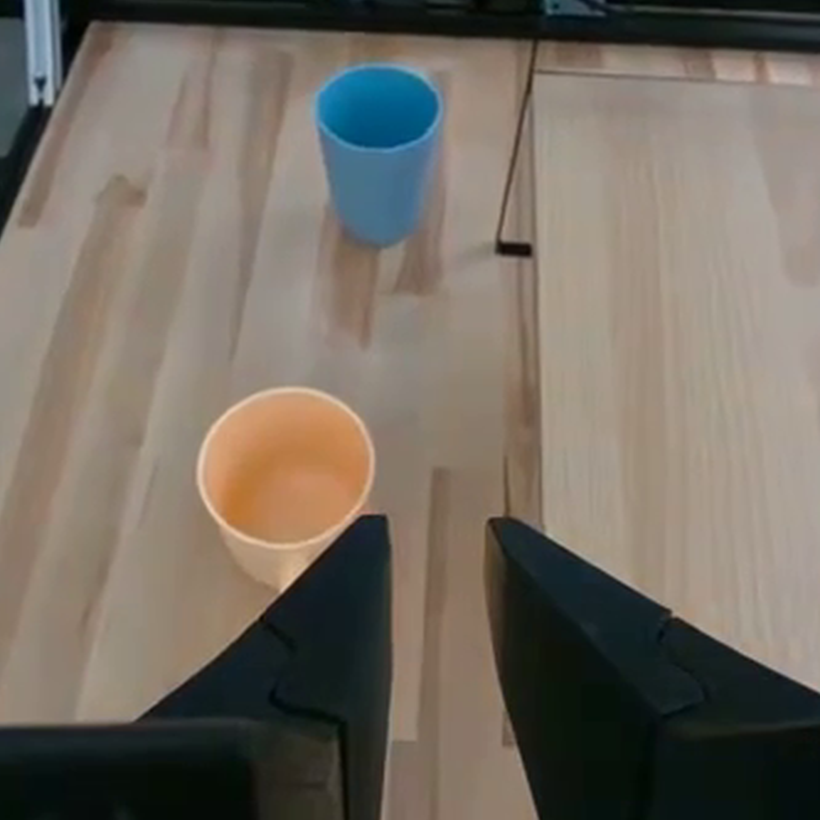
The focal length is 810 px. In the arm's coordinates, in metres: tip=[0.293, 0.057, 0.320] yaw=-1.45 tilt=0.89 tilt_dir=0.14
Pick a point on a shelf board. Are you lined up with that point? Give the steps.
Shelf board: at (754, 343)
Spot straight below the gripper: (418, 794)
Offset right in the picture ≈ 0.148 m
Offset up in the picture ≈ 0.166 m
Picture right, in the arm's axes = (cos(yaw), sin(yaw)) = (cos(-1.45), sin(-1.45)) = (0.121, -0.993)
Picture up, in the arm's axes = (-sin(yaw), cos(yaw)) = (0.993, 0.121)
Move = offset right × picture right + offset up × picture up = 0.148 × (0.121, -0.993) + 0.166 × (0.993, 0.121) = (0.183, -0.127) m
Target = tip + move = (0.293, 0.057) + (0.183, -0.127) = (0.476, -0.070) m
Distance to move = √(0.183² + (-0.127)²) = 0.223 m
Lined up (within 0.02 m)? 0.223 ≥ 0.02, so no
